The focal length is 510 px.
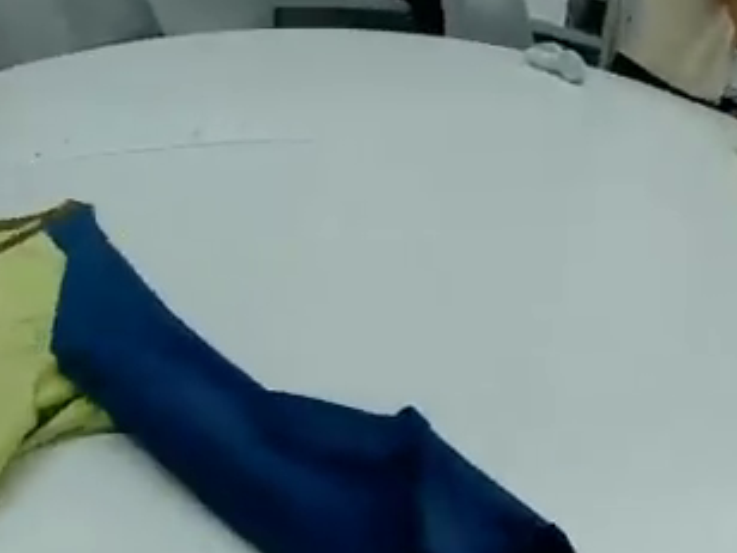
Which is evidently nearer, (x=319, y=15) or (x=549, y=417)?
(x=549, y=417)

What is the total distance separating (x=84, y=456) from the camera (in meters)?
0.191

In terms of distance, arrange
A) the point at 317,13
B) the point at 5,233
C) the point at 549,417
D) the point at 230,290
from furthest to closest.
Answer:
the point at 317,13 → the point at 5,233 → the point at 230,290 → the point at 549,417

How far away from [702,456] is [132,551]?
292mm

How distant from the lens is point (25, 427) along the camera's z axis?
6.98 inches

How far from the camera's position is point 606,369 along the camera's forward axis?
0.269 m

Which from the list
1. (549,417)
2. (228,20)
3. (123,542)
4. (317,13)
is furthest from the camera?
(228,20)

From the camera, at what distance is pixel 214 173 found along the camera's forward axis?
40.4 cm

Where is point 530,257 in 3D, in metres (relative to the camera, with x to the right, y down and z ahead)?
(0.114, -0.017, 0.346)

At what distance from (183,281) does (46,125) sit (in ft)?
1.340

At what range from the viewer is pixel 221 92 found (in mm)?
582

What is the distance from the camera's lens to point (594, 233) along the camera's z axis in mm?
391

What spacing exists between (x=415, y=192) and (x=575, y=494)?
259mm

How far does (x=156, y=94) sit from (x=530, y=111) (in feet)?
1.562

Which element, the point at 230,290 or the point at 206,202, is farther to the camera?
the point at 206,202

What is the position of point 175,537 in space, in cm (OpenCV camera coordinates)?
(-7.4, 10.2, 16.9)

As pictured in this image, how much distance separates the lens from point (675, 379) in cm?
27.1

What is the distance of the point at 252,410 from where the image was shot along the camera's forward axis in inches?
7.90

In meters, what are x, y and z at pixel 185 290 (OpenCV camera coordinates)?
(-0.107, 0.007, 0.284)

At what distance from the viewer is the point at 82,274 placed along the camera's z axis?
0.269 metres

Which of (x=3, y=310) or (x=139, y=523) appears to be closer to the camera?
(x=139, y=523)

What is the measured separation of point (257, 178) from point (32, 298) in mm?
199

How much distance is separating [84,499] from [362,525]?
0.119m
